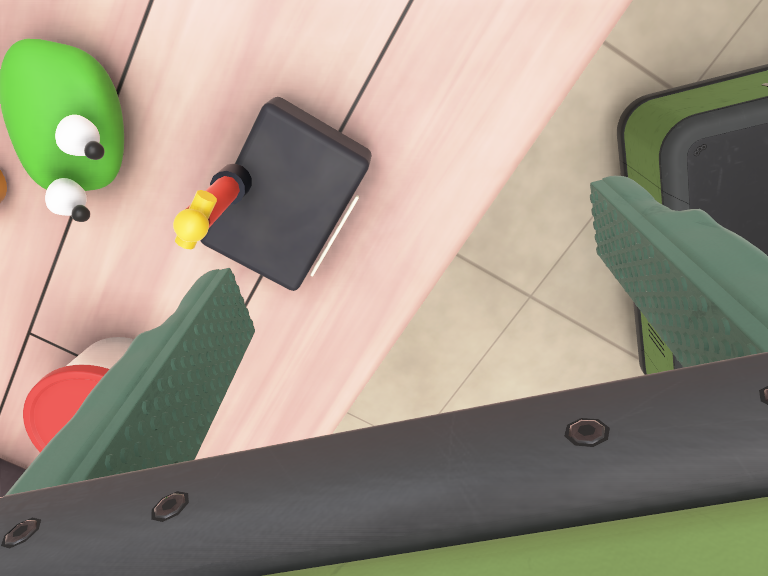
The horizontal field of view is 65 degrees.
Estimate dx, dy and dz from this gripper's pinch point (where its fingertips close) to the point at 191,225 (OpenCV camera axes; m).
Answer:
(-0.097, -0.020, 0.089)

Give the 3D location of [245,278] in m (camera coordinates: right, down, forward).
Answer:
(-0.097, -0.007, 0.421)

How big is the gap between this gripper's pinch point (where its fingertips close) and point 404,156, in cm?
20.9

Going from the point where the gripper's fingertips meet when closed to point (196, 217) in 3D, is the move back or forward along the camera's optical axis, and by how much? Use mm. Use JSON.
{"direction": "forward", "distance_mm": 91}

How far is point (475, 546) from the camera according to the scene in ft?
0.19

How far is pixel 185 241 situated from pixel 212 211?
0.02 m

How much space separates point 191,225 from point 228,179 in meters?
0.07

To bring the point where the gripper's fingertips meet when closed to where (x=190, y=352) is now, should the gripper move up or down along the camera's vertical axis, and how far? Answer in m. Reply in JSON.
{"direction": "down", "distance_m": 0.025}

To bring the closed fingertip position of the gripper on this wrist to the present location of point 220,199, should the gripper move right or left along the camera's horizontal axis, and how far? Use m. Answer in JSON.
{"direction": "left", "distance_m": 0.093}

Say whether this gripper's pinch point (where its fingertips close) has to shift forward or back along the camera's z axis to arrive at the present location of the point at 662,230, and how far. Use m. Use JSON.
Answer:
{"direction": "back", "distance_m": 0.055}

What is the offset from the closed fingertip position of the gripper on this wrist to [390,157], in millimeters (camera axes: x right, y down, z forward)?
(-4, -75, 195)

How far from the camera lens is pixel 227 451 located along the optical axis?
488mm

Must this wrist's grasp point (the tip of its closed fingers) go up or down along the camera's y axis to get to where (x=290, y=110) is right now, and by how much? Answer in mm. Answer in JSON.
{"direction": "up", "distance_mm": 95}

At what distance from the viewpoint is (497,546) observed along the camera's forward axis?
56 mm

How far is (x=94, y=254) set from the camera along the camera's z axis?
16.42 inches

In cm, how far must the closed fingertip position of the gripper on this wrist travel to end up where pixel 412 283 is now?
23.2

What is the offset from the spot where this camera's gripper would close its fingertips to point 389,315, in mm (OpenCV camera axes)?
(-5, 28, 244)

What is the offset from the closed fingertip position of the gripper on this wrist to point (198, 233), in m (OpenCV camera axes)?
(-0.095, -0.017, 0.093)

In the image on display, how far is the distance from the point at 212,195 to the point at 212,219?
0.49 inches

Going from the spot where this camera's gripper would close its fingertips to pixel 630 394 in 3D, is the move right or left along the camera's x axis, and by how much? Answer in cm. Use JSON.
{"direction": "right", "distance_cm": 2.0}
